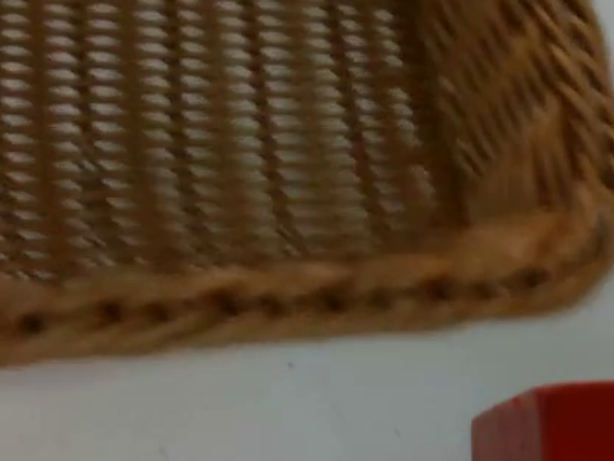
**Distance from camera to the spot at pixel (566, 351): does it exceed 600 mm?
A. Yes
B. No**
B

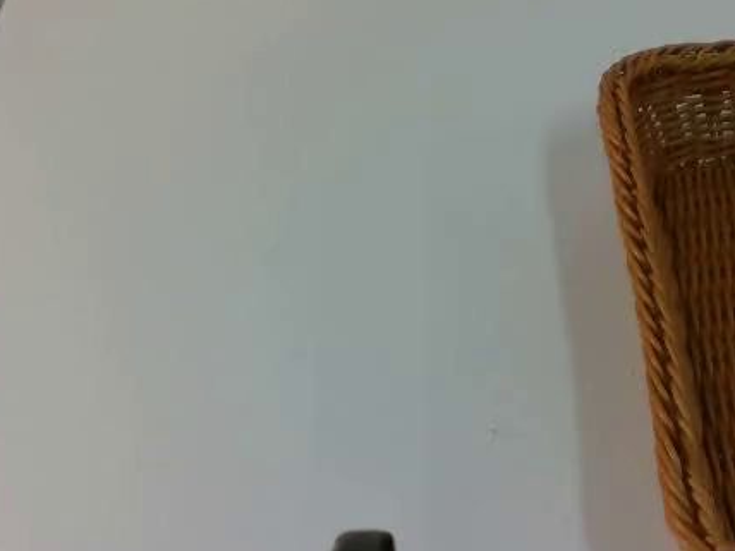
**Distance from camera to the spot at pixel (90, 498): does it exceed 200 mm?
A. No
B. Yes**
B

